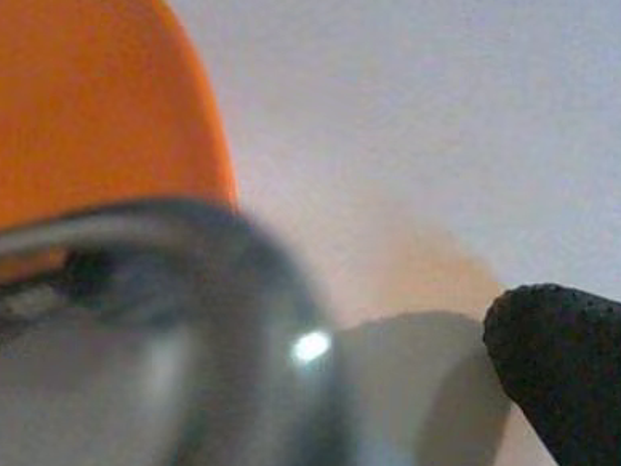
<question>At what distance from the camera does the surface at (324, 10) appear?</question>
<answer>The surface at (324, 10) is at a depth of 17.7cm.</answer>
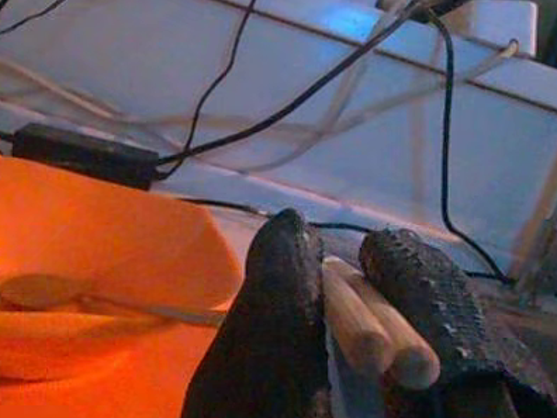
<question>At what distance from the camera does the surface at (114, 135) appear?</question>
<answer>The surface at (114, 135) is at a depth of 58.4cm.</answer>
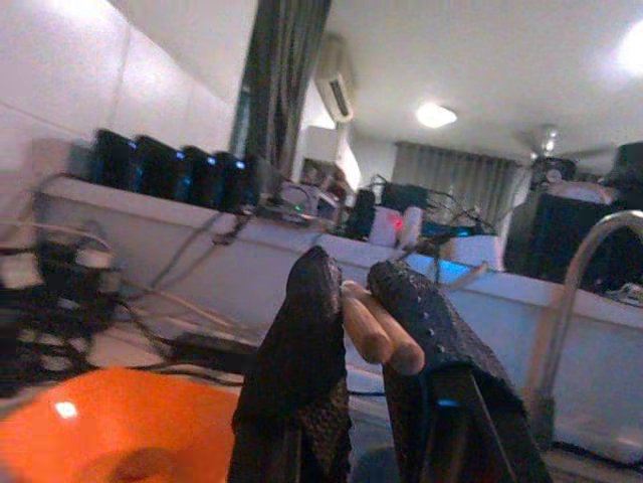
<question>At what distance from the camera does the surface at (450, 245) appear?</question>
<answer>The surface at (450, 245) is at a depth of 58.6cm.</answer>
